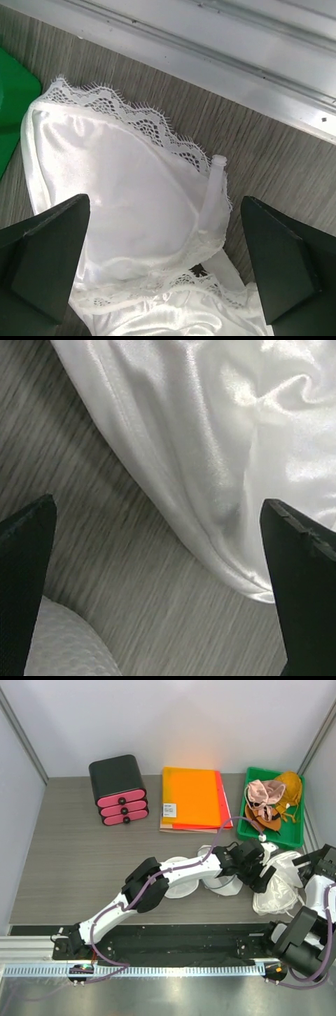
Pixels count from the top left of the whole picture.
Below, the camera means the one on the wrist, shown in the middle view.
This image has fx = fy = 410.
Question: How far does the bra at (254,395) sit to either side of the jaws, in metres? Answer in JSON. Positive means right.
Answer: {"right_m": 0.035}

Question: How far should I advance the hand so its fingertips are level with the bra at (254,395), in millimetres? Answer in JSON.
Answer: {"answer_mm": 34}

